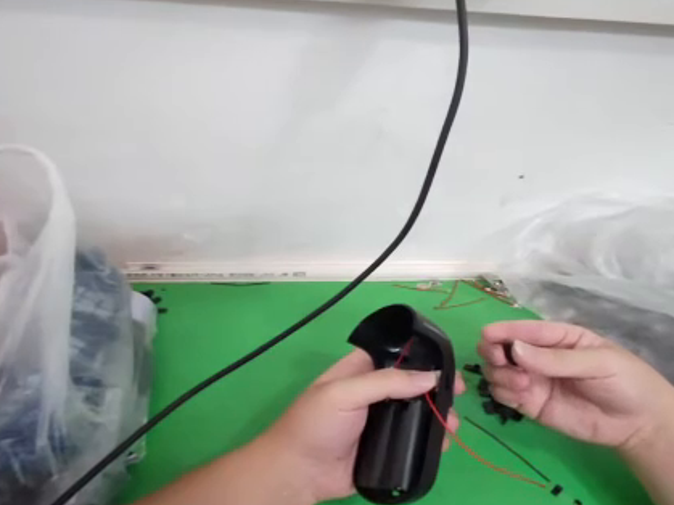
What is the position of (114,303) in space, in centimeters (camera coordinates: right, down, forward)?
(-16.0, 5.2, 41.3)

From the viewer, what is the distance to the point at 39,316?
25.9 centimetres

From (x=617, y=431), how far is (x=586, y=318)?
19.5 centimetres

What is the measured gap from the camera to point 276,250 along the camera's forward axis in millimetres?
532

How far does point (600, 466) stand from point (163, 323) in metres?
0.392

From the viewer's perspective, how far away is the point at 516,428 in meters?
0.353

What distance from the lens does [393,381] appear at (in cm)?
28.2

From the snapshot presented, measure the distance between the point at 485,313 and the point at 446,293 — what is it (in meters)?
0.052

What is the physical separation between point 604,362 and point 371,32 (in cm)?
34.1

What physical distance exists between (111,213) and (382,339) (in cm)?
32.8

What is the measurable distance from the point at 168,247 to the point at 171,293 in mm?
64

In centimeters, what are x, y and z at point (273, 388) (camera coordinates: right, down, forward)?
(-4.6, 14.3, 41.4)

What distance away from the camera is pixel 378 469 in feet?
0.884

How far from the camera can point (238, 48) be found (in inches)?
15.49

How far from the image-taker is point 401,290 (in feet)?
1.741

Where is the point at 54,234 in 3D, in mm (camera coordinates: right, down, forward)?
(-124, -10, 257)

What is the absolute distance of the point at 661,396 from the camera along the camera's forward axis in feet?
0.899

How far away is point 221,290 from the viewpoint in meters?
0.542
